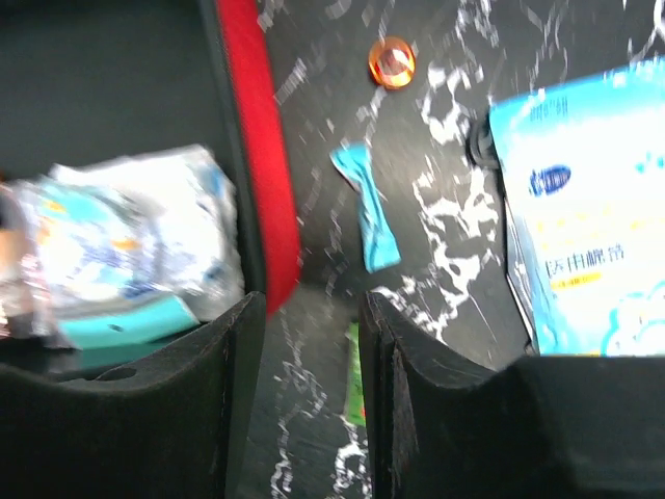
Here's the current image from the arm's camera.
What's the distance to the spot at pixel (365, 74) from the camera position?
roughly 23.6 centimeters
How far back from the lens is the spot at pixel (78, 344)?
roughly 22.3 centimeters
I'd like the distance from the camera to the spot at pixel (28, 332).
roughly 22.6 centimeters
From this vantage point, how far off is the spot at pixel (228, 292)?
roughly 21.5 centimeters
Quick one: depth of the spot at pixel (551, 176)?
roughly 22.0 centimeters
distance from camera to the spot at pixel (635, 326)?
roughly 22.4 centimeters
